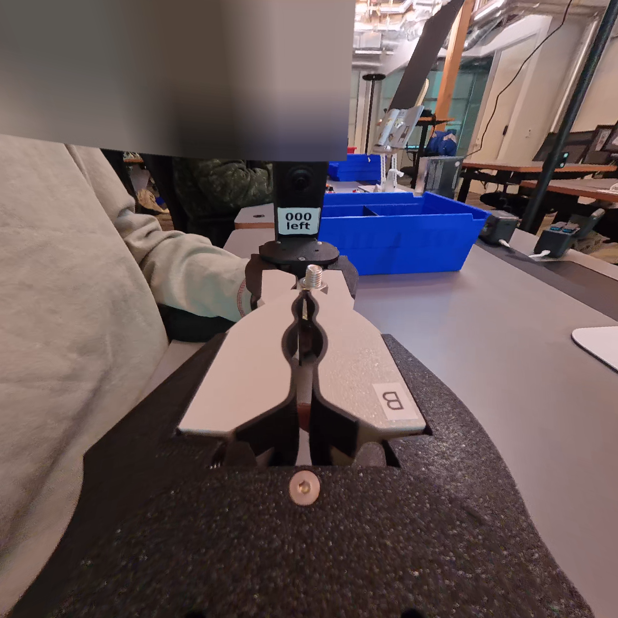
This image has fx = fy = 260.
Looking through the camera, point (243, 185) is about 83.0 centimeters away.
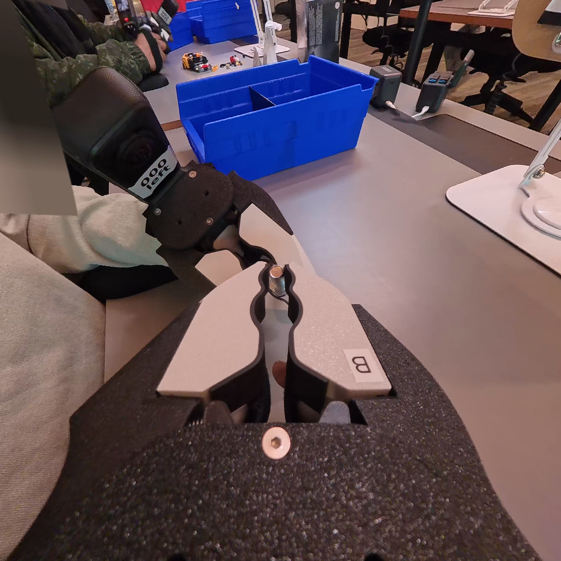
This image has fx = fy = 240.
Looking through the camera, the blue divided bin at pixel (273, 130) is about 35.1 centimeters away.
